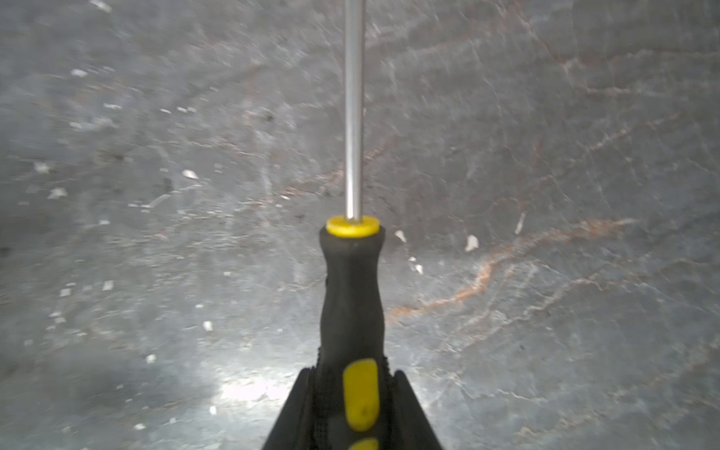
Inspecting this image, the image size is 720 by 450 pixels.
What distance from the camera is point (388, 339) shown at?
190 millimetres

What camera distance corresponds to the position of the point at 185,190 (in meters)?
0.205

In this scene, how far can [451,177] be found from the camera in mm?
189

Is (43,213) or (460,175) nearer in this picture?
(460,175)

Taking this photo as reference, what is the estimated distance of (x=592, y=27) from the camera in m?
0.184

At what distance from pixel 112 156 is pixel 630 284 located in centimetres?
37.3

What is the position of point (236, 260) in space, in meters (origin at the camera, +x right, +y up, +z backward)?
(-0.090, -0.024, -0.200)

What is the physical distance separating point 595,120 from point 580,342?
135 mm

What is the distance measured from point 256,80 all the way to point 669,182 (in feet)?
0.925

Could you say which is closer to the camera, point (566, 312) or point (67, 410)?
point (566, 312)

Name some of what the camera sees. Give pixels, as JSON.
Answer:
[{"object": "screwdriver", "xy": [350, 297]}]

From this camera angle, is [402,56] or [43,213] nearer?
[402,56]

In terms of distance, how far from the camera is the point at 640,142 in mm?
179

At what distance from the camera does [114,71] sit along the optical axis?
21.2 centimetres

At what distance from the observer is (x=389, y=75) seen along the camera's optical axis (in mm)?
194

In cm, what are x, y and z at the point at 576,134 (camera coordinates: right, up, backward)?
(14.1, 5.5, -18.3)

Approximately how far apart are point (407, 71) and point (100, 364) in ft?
0.999

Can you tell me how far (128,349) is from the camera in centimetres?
20.6
